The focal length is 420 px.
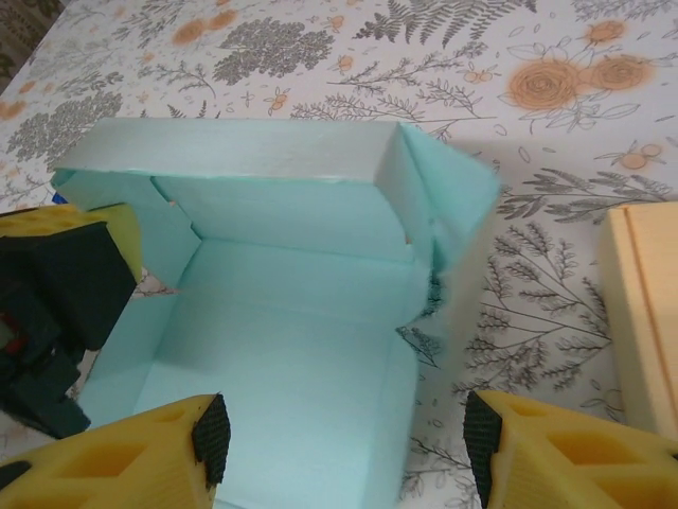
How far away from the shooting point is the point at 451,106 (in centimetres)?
28.1

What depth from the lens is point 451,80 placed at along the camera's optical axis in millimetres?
292

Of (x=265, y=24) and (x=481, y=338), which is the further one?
(x=265, y=24)

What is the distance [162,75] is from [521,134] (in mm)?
353

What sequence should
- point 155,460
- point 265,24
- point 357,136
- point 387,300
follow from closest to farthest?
point 155,460
point 357,136
point 387,300
point 265,24

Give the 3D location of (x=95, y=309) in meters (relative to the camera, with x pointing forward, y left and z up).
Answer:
(0.181, 0.109, -0.024)

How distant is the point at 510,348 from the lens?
20.2 cm

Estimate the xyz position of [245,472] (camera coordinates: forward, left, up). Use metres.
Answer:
(0.214, 0.050, -0.114)

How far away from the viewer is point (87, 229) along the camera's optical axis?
0.175 m

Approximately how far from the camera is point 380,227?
21.4 cm

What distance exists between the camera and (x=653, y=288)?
0.513ft

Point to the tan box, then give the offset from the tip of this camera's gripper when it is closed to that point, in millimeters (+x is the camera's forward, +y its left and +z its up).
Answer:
[646,318], offset (59, -113, 12)

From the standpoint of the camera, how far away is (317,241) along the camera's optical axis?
0.248 meters

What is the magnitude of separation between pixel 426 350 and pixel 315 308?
0.228 ft

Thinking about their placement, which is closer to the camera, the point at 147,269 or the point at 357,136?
the point at 357,136

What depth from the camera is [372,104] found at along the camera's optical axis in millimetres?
306

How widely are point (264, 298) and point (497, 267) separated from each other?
139 millimetres

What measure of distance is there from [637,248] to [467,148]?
0.404 feet
